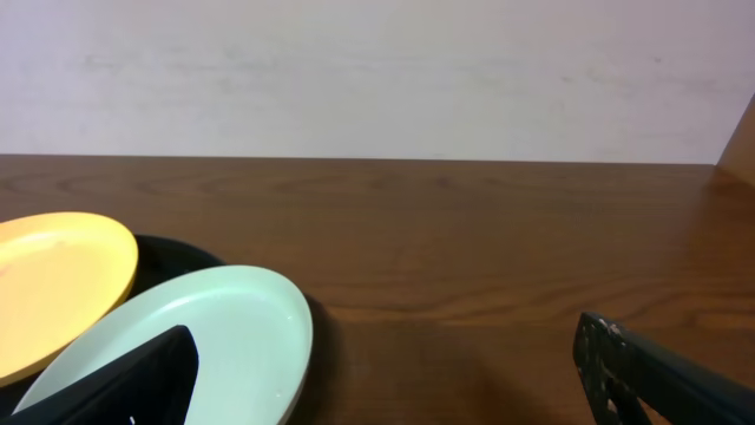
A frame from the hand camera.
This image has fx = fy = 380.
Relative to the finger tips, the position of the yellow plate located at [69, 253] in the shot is higher.
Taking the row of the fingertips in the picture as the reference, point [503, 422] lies below it.
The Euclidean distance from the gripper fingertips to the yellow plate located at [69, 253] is 391 mm.
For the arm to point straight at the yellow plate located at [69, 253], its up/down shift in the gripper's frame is 114 mm down.
